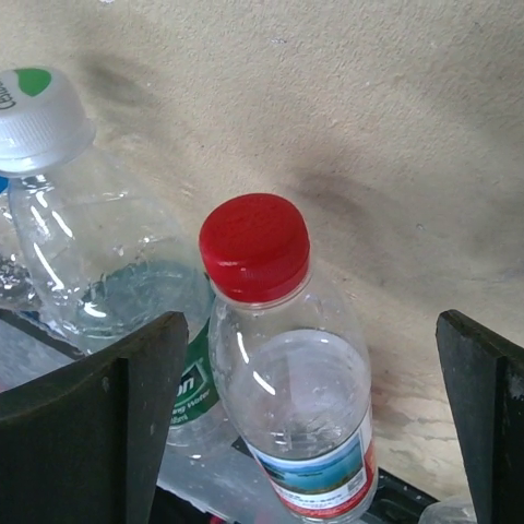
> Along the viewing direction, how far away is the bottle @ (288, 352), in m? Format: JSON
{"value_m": 0.167}
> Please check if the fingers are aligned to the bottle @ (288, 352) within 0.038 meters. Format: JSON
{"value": true}
